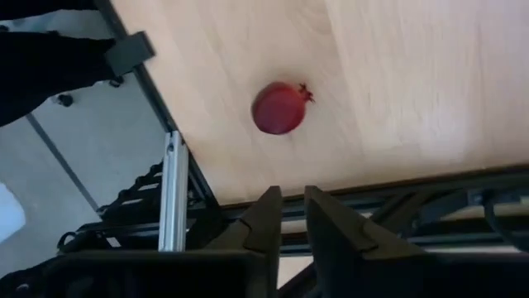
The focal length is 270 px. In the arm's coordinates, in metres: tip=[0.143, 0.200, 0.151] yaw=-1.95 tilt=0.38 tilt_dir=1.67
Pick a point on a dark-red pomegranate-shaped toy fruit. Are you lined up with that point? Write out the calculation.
Dark-red pomegranate-shaped toy fruit: pixel (278, 107)
Where the gripper would land: (336, 89)
Error right in the image ≈ -0.040 m
Error up in the image ≈ -0.007 m
Image right, in the arm's axes = (cos(yaw), sin(yaw)) = (cos(-1.95), sin(-1.95)) = (-0.370, -0.929)
Image up, in the arm's axes = (-sin(yaw), cos(yaw)) = (0.929, -0.370)
Move = error right × image right + error up × image up = -0.040 × (-0.370, -0.929) + (-0.007) × (0.929, -0.370) = (0.008, 0.040) m
Target = tip + move = (0.143, 0.200) + (0.008, 0.040) = (0.151, 0.240) m
Distance to move = √(0.008² + 0.040²) = 0.041 m
Lined up (within 0.02 m)? 0.041 ≥ 0.02, so no
